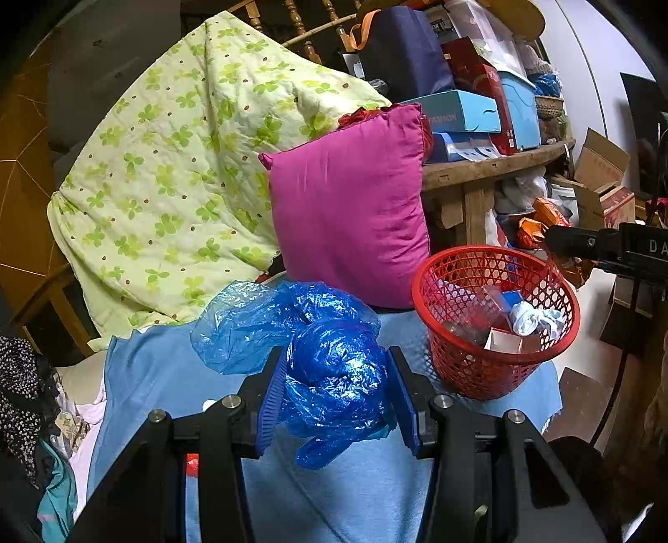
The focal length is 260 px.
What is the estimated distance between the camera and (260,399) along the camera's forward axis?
0.074 metres

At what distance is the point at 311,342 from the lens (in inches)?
4.46

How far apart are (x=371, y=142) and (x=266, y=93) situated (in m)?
0.513

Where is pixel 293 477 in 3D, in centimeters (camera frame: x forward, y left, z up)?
(25.4, 5.0, -23.8)

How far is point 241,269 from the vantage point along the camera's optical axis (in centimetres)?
91.7

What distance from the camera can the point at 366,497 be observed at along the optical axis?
21.8 cm

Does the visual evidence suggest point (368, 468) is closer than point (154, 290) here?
Yes

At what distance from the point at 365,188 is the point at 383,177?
0.034 metres

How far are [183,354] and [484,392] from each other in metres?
0.684

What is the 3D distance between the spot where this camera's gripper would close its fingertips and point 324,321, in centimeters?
1.9

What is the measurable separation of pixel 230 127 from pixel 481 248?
814mm

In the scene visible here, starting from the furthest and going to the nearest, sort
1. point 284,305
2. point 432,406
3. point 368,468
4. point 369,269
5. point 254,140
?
point 254,140
point 369,269
point 368,468
point 284,305
point 432,406

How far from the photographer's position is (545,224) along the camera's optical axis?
4.98 inches

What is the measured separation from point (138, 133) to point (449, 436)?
1.275 metres

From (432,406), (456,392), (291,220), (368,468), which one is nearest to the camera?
(432,406)

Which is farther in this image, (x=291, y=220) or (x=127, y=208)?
(x=127, y=208)

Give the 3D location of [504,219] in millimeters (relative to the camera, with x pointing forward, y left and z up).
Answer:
(1014, -832, 326)

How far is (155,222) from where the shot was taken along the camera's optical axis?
2.744 ft

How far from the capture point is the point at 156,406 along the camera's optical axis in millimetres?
428

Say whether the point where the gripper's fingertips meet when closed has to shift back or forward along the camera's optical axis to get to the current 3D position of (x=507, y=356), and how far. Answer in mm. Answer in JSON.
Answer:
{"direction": "forward", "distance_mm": 61}

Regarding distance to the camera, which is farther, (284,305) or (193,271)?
(193,271)

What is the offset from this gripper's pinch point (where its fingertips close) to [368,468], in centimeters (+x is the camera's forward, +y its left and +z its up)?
(12.0, -4.2, -18.3)

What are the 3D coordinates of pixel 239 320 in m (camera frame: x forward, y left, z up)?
(0.151, 0.058, -0.021)

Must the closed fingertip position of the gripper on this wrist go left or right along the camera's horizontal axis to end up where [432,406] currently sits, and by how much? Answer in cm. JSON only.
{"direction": "right", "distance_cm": 3.1}

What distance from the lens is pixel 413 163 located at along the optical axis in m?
0.346

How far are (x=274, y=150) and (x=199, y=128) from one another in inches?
19.12

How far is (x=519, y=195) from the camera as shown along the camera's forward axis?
89.1 cm
